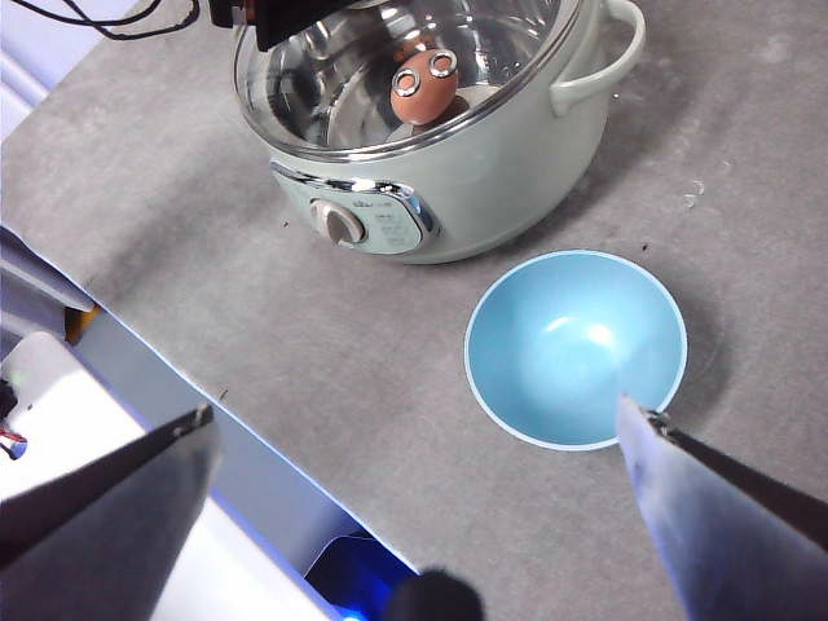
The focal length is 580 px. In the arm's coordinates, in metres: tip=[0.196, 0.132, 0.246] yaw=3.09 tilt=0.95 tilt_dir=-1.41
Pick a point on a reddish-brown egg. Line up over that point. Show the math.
Reddish-brown egg: pixel (423, 95)
Where the gripper would land: (540, 566)
Gap right in the picture ≈ -0.042 m
Gap up in the picture ≈ 0.299 m
Picture right, in the arm's axes = (cos(yaw), sin(yaw)) = (cos(3.09), sin(3.09)) = (-0.999, 0.052)
Picture up, in the arm's axes = (-sin(yaw), cos(yaw)) = (-0.052, -0.999)
Move = gap right × picture right + gap up × picture up = -0.042 × (-0.999, 0.052) + 0.299 × (-0.052, -0.999) = (0.026, -0.301) m
Target = tip + move = (0.196, 0.132) + (0.026, -0.301) = (0.222, -0.169) m
Length of the move = √(0.026² + (-0.301)²) = 0.302 m
Lined up already (within 0.02 m)? 0.302 ≥ 0.02, so no
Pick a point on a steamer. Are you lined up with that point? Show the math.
Steamer: pixel (440, 170)
Where the gripper would land: (540, 566)
Gap right in the picture ≈ -0.023 m
Gap up in the picture ≈ 0.194 m
Picture right, in the arm's axes = (cos(yaw), sin(yaw)) = (cos(3.09), sin(3.09)) = (-0.999, 0.052)
Picture up, in the arm's axes = (-sin(yaw), cos(yaw)) = (-0.052, -0.999)
Move = gap right × picture right + gap up × picture up = -0.023 × (-0.999, 0.052) + 0.194 × (-0.052, -0.999) = (0.013, -0.195) m
Target = tip + move = (0.196, 0.132) + (0.013, -0.195) = (0.209, -0.063) m
Length of the move = √(0.013² + (-0.195)²) = 0.195 m
Lined up (within 0.02 m)? 0.195 ≥ 0.02, so no
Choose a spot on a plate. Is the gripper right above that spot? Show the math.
Plate: pixel (576, 342)
Where the gripper would land: (540, 566)
Gap right in the picture ≈ 0.038 m
Gap up in the picture ≈ 0.128 m
Picture right, in the arm's axes = (cos(yaw), sin(yaw)) = (cos(3.09), sin(3.09)) = (-0.999, 0.052)
Picture up, in the arm's axes = (-sin(yaw), cos(yaw)) = (-0.052, -0.999)
Move = gap right × picture right + gap up × picture up = 0.038 × (-0.999, 0.052) + 0.128 × (-0.052, -0.999) = (-0.045, -0.126) m
Target = tip + move = (0.196, 0.132) + (-0.045, -0.126) = (0.151, 0.006) m
Length of the move = √((-0.045)² + (-0.126)²) = 0.134 m
Lined up (within 0.02 m)? 0.134 ≥ 0.02, so no
